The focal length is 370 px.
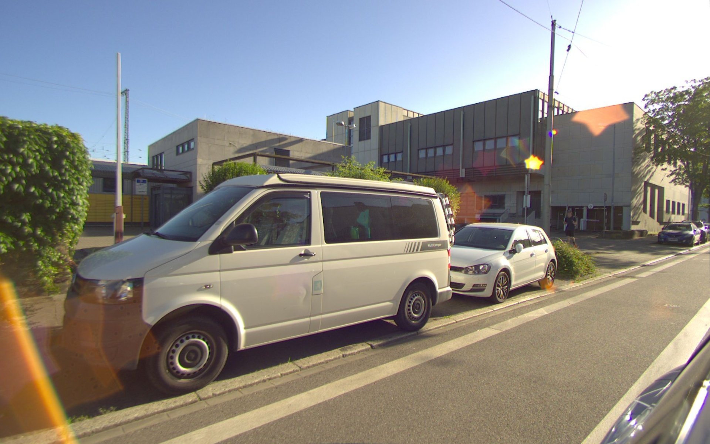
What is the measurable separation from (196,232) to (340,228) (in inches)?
60.7

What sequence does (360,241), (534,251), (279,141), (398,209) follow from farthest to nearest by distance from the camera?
(279,141) → (534,251) → (398,209) → (360,241)

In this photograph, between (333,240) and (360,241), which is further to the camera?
(360,241)

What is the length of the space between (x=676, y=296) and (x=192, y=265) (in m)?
9.15

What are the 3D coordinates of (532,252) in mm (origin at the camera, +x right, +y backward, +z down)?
(3874, -7807, 721)

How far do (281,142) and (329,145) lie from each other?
4.37 m

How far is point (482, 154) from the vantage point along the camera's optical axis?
39920 mm

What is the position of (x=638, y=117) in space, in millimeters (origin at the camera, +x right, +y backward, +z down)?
(26160, -33279, -8722)

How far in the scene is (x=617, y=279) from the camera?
9856 millimetres

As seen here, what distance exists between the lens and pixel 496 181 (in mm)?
42799

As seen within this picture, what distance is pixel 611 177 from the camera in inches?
1347

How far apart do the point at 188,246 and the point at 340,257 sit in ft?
5.37

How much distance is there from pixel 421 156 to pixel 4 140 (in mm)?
43846

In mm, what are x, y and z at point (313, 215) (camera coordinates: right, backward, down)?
(-397, -4004, -21)

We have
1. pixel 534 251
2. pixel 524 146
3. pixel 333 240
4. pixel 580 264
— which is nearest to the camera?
pixel 333 240

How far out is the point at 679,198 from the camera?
4772cm

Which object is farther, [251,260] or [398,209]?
[398,209]

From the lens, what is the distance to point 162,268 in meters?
3.11

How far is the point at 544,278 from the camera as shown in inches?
340

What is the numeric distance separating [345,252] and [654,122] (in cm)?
3806

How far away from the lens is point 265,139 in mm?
25344

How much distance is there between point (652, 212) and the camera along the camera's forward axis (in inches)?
1735
